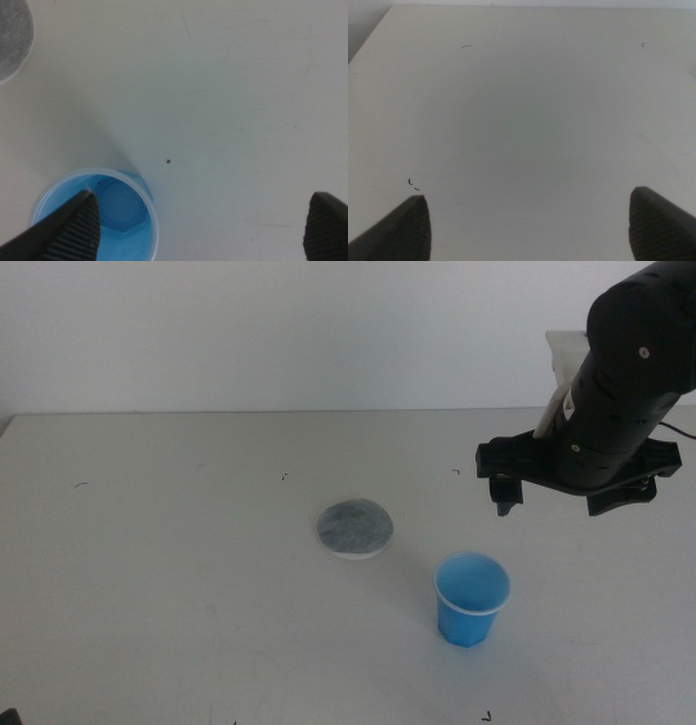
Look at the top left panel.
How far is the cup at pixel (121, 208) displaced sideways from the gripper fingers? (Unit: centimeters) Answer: Left 5.6cm.
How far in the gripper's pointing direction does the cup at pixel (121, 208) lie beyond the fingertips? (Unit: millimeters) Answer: Roughly 125mm.
